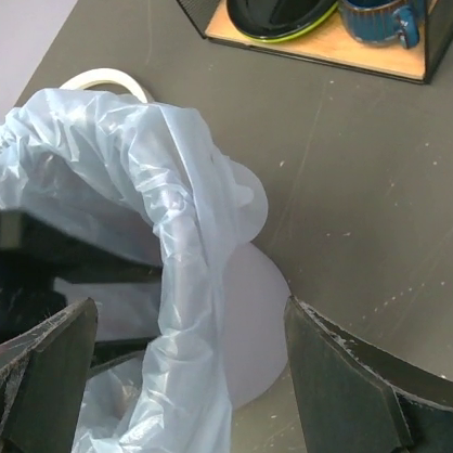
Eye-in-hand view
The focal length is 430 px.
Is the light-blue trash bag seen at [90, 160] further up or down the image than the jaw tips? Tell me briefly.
In the image, the light-blue trash bag seen at [90, 160] appears further up.
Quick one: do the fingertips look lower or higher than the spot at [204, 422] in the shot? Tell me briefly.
In the shot, the fingertips appear higher than the spot at [204, 422].
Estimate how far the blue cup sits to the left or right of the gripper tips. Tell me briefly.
172 mm to the right.
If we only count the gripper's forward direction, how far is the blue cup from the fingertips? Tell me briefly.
Around 339 mm to go.
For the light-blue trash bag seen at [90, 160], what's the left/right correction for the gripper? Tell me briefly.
Should be 62 mm to the left.
